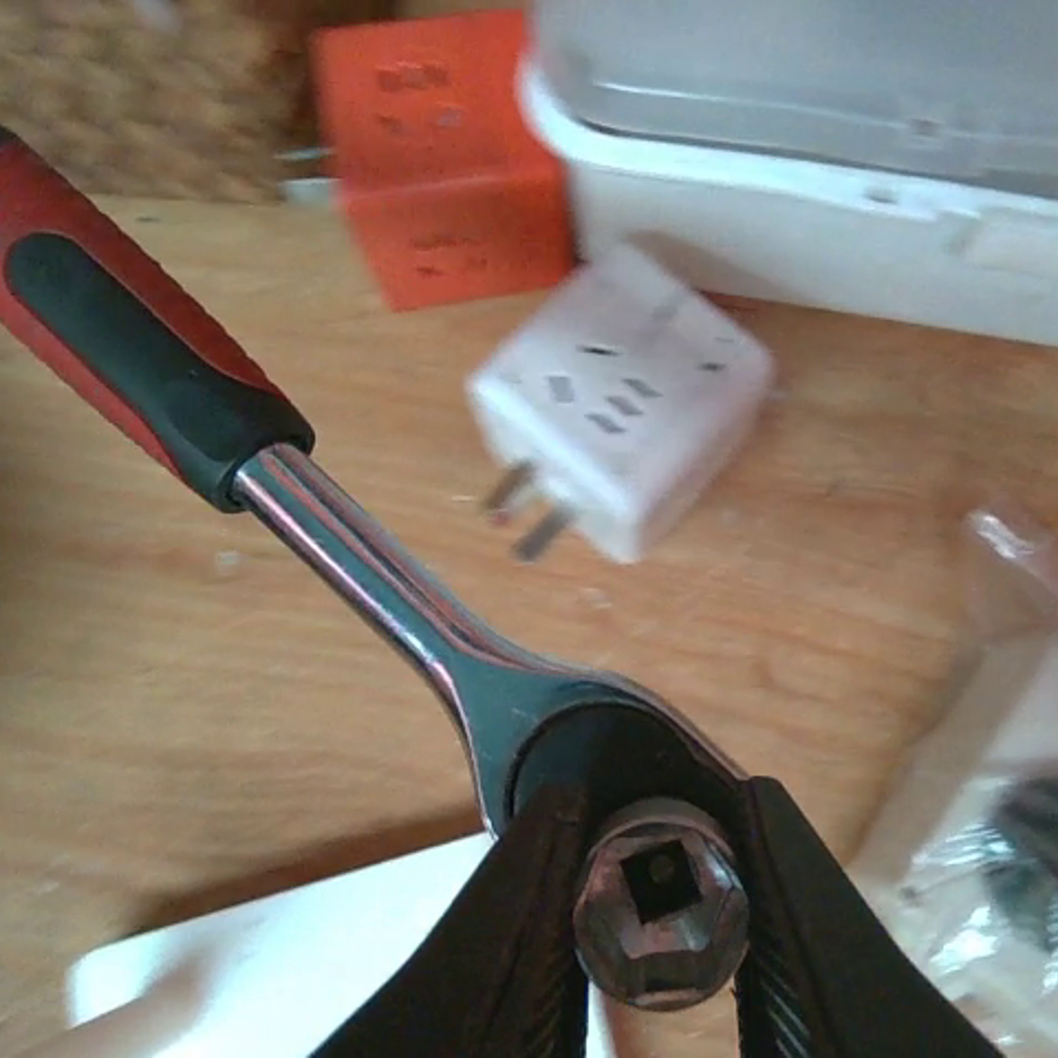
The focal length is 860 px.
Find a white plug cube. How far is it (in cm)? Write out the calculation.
Location: (627, 391)
Edges: (529, 493), (716, 306)
Size in the image = √((716 − 529)² + (493 − 306)²) = 264 px
Actual size ≈ 7.0 cm
Depth = focal length × actual size / size in the image = 860 × 7.0 / 264 = 22.8 cm
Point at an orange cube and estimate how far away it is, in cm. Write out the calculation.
Location: (455, 208)
Edges: (336, 174), (539, 142)
Size in the image = √((539 − 336)² + (174 − 142)²) = 206 px
Actual size ≈ 5.3 cm
Depth = focal length × actual size / size in the image = 860 × 5.3 / 206 = 22.1 cm
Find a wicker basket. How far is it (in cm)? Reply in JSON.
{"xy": [142, 104], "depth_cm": 23.0}
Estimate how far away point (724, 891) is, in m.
0.078
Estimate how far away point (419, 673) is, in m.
0.105
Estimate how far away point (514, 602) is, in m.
0.250
